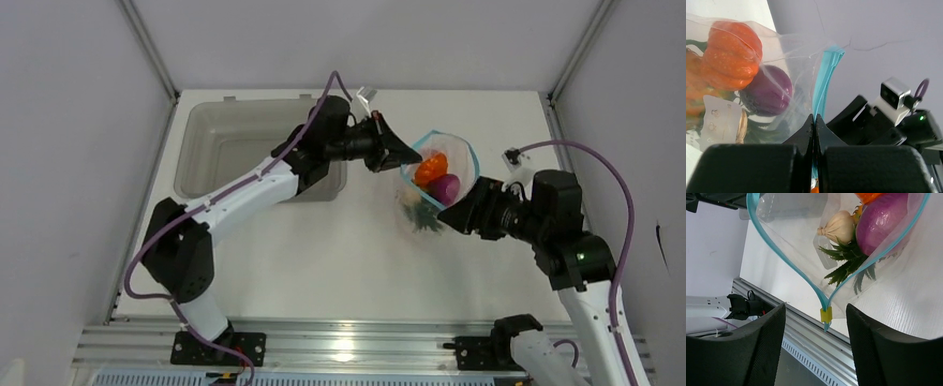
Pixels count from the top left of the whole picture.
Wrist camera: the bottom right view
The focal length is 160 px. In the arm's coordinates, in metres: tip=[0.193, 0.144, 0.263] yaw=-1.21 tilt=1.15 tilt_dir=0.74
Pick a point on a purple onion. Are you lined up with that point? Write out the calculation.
Purple onion: at (883, 219)
Going straight down, the gripper lands at: (889, 308)
Offset right in the image ≈ 0.045 m, after correcting for the viewing angle (in raw pixels, the point is left of the landing spot)
Offset up in the image ≈ 0.108 m
Image right, in the arm's axes = (cos(yaw), sin(yaw)) = (cos(-1.21), sin(-1.21)) = (0.353, -0.936)
Image up, in the arm's axes = (-sin(yaw), cos(yaw)) = (0.936, 0.353)
Move = offset right × image right + offset up × image up = 0.045 × (0.353, -0.936) + 0.108 × (0.936, 0.353) = (0.117, -0.004) m
Goal = tip + move = (0.193, 0.144) + (0.117, -0.004) = (0.310, 0.140) m
Distance to move = √(0.117² + (-0.004)²) = 0.117 m
Lined up (within 0.02 m)? 0.117 ≥ 0.02, so no
